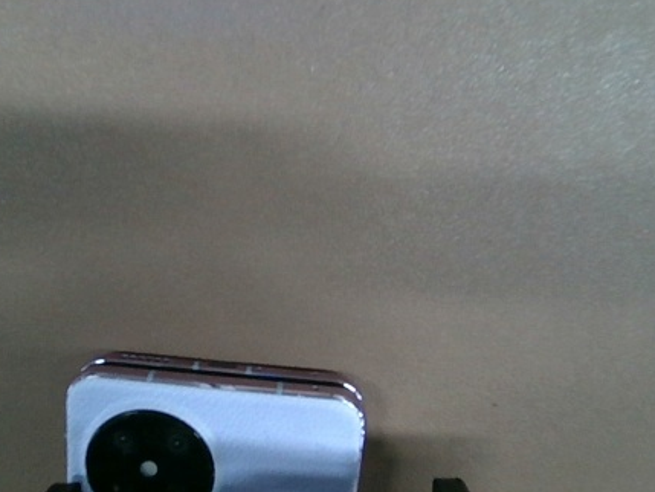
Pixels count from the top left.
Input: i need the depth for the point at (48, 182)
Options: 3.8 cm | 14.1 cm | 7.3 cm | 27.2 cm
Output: 14.1 cm
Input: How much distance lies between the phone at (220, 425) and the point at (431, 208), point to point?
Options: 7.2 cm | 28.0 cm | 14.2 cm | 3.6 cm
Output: 7.2 cm
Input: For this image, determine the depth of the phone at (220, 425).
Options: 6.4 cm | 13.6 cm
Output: 13.6 cm
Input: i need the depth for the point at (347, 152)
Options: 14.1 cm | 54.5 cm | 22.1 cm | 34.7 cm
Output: 14.1 cm
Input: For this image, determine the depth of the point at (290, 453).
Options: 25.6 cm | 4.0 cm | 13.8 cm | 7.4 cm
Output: 13.8 cm
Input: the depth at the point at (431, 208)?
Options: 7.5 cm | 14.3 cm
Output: 14.3 cm
